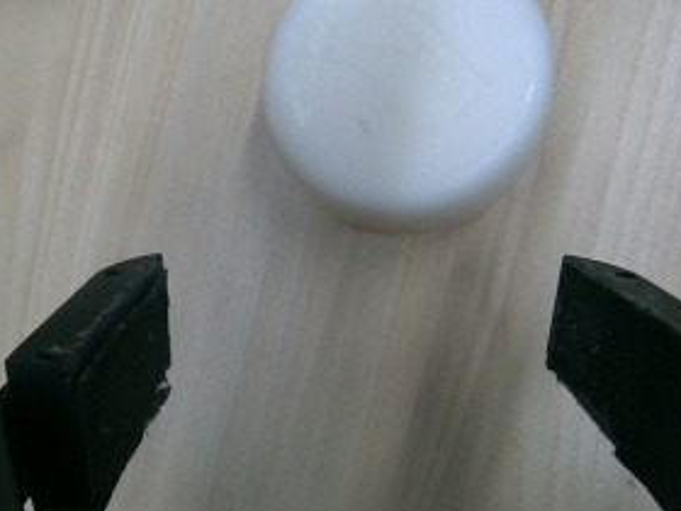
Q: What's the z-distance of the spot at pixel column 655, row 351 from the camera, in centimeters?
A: 7.5 centimeters
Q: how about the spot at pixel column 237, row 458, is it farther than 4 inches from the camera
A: Yes
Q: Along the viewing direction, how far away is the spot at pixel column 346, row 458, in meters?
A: 0.148 meters
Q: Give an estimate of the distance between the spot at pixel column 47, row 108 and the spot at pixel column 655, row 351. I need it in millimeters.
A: 179 millimeters
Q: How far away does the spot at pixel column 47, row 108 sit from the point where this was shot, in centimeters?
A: 16.8 centimeters
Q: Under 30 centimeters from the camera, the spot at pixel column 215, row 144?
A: Yes
